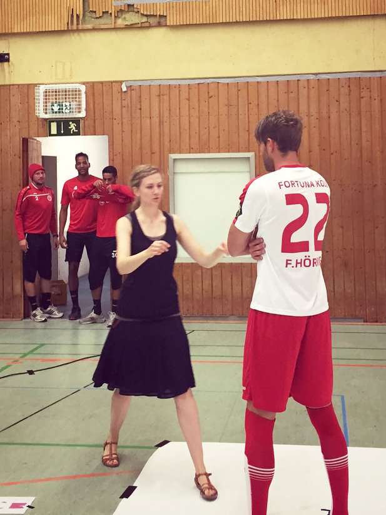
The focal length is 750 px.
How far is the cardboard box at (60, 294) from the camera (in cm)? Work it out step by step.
Edge pixels: (59, 279), (59, 305)
Real size ≈ 39.3 cm
Size in pixels = 305 − 279 = 26 px
Depth = focal length × real size / size in pixels = 750 × 39.3 / 26 = 1133.7 cm
